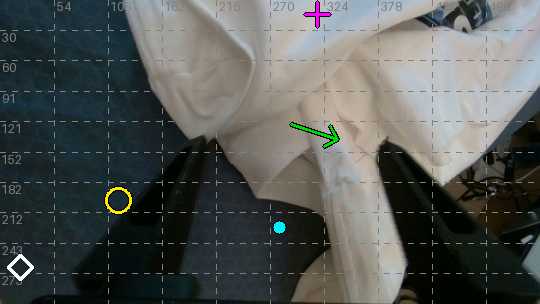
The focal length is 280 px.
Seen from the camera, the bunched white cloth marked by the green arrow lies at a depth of 5.6 in.
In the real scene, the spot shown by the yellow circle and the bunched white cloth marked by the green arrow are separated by 4.3 in, point to point.
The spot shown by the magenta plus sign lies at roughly 4.8 in from the camera.
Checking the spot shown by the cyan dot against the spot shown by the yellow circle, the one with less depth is the spot shown by the yellow circle.
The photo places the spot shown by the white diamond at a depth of 4.8 in.
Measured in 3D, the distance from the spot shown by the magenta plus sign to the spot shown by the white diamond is 6.8 in.
